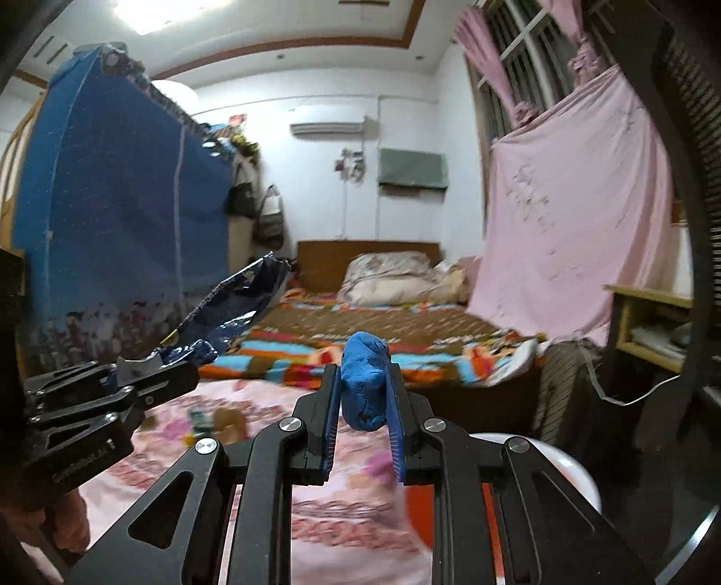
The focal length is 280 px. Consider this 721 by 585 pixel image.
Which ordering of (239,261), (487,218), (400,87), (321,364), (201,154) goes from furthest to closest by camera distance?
1. (400,87)
2. (239,261)
3. (487,218)
4. (201,154)
5. (321,364)

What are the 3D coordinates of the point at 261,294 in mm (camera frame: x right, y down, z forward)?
(-65, -4, 181)

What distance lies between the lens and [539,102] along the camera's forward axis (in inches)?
39.63

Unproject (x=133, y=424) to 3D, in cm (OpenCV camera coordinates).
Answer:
(-10.3, 5.7, 8.7)

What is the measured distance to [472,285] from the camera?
2.08 metres

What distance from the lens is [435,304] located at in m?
2.11

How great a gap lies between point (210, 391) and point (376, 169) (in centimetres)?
272.8

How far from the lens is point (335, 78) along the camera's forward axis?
2.46 meters

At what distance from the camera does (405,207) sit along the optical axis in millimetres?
2701

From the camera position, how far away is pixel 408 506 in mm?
258

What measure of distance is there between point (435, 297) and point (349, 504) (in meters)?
2.05

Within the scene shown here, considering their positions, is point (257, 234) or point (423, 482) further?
point (257, 234)

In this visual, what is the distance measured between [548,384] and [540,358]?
9.3 cm

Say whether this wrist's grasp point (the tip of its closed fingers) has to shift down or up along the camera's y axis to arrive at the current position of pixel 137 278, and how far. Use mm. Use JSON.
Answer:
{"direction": "up", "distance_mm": 126}

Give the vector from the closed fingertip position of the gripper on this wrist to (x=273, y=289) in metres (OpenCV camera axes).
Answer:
(-0.059, -0.044, 0.056)

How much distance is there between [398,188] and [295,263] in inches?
50.57

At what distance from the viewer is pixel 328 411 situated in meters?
0.09

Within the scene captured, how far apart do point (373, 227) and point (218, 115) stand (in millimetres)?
2353

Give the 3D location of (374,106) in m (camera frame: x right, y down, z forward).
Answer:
(0.192, -2.149, 2.526)

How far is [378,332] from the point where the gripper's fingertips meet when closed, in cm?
124.2

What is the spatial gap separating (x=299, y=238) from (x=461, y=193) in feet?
5.30

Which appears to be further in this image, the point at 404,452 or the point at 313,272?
the point at 313,272

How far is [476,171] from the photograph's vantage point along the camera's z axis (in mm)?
1913

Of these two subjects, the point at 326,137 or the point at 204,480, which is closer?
the point at 204,480

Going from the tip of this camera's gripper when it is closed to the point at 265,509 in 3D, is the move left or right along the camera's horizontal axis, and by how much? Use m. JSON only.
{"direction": "left", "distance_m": 0.021}

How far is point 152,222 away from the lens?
967 millimetres

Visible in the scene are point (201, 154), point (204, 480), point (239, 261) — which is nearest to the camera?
point (204, 480)
